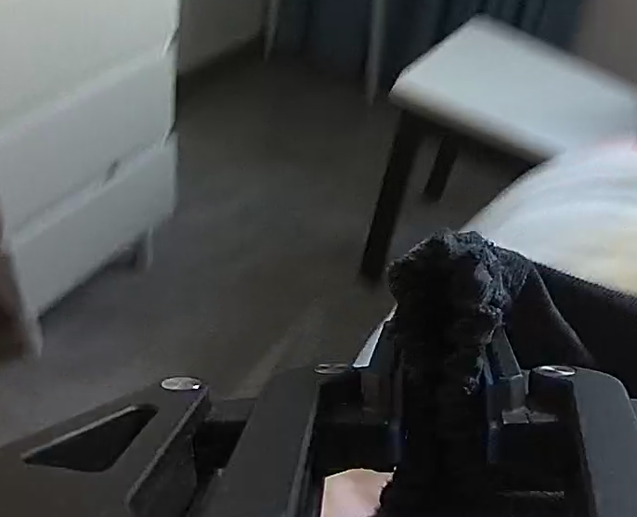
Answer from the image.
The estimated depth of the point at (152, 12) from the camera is 0.965 metres.
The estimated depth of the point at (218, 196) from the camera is 1.438 metres.
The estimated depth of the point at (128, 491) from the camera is 0.073 metres.
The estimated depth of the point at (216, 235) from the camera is 1.351 metres.
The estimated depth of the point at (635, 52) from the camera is 1.528 metres.
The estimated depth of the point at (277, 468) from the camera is 0.079 metres.
